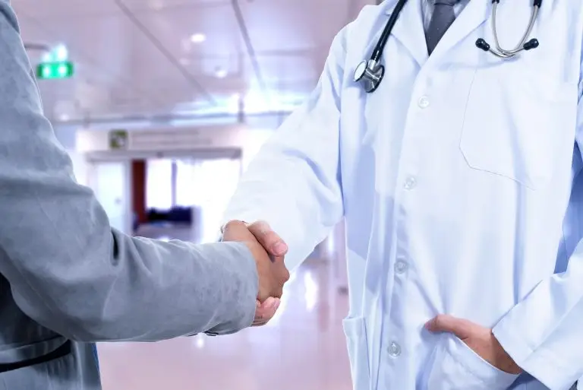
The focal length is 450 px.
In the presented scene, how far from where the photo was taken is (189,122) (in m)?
8.50

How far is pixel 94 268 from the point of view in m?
0.44

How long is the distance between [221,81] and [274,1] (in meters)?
2.50

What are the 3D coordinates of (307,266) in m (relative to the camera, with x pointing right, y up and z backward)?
(0.25, -1.16, -7.32)

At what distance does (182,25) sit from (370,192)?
317 cm

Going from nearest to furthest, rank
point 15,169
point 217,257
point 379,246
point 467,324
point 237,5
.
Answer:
point 15,169 < point 217,257 < point 467,324 < point 379,246 < point 237,5

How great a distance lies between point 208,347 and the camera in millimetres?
3109

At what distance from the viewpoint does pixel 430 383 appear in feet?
2.55

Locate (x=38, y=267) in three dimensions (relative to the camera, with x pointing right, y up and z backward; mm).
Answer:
(-235, -68, -420)

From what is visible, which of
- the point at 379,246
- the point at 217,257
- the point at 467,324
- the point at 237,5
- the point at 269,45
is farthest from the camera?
the point at 269,45

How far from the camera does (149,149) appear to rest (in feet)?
24.0

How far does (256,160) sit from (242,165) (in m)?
6.42

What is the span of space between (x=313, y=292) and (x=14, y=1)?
3.84 m

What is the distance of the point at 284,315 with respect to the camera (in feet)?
13.3

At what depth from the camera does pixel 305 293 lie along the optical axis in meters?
5.10

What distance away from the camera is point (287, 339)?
3307 mm

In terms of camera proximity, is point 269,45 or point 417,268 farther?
point 269,45

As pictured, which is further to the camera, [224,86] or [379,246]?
[224,86]

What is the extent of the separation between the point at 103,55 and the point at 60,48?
391 mm

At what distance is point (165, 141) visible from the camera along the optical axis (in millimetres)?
7184

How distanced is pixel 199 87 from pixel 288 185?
5.19 meters

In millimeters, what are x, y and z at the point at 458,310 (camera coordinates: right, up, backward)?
(289, -200, -784)

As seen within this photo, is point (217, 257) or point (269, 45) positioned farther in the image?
point (269, 45)
